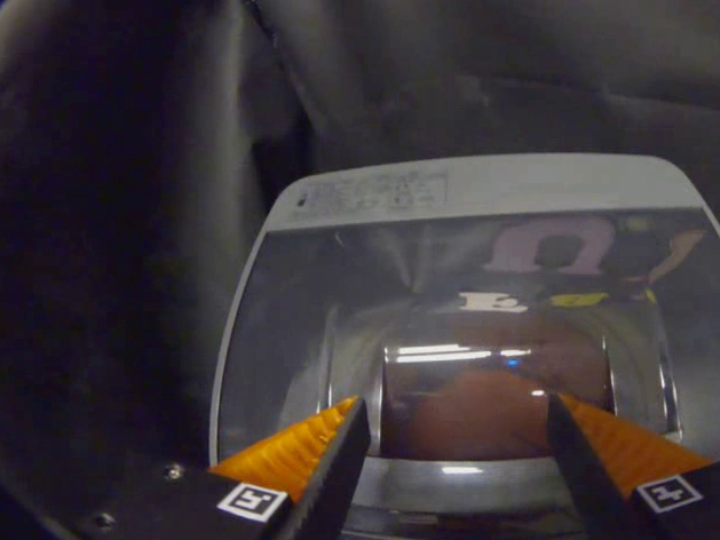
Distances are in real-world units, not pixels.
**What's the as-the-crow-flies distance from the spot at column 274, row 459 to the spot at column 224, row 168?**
approx. 12.2 inches

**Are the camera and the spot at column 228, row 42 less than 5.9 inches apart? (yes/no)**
no

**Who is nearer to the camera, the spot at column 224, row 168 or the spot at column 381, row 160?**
the spot at column 224, row 168

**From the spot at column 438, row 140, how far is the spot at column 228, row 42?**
approx. 9.6 inches

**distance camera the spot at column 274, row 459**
approx. 4.1 inches

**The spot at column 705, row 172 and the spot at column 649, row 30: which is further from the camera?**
the spot at column 705, row 172

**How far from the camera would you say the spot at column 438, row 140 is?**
approx. 14.1 inches

